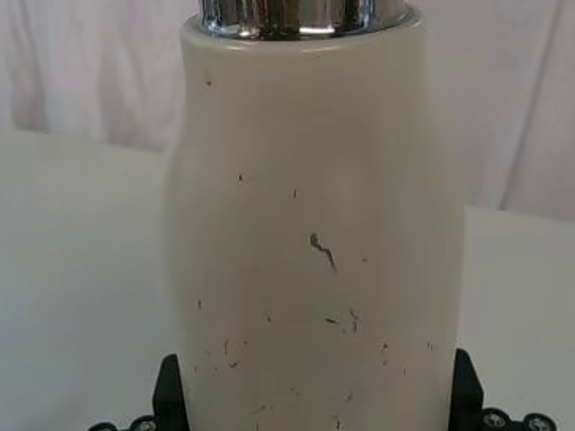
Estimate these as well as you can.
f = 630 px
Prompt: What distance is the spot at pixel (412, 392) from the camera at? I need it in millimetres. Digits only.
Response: 141

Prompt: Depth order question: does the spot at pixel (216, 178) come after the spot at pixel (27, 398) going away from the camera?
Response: Nope

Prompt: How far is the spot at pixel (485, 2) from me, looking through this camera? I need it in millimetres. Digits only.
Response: 453

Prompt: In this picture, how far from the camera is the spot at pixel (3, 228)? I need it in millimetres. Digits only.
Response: 482

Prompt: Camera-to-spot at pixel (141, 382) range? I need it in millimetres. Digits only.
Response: 334

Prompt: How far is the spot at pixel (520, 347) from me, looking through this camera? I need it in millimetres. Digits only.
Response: 350

